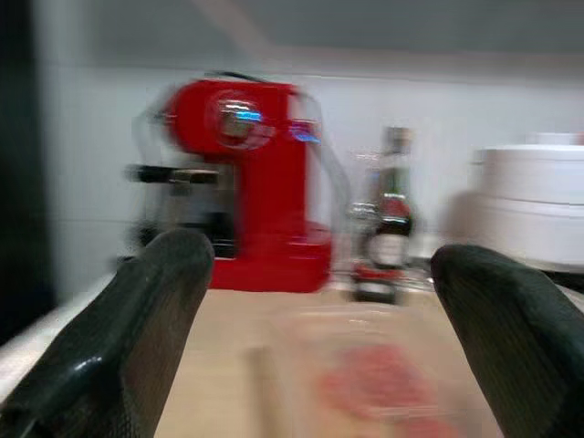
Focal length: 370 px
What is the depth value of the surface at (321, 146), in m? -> 0.670 meters
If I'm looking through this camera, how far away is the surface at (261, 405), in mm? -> 267 millimeters
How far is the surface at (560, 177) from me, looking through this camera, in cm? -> 48.4 centimeters
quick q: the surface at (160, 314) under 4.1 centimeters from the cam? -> No
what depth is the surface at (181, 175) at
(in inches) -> 21.0 inches
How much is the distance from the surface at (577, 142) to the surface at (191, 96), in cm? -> 53.1 centimeters
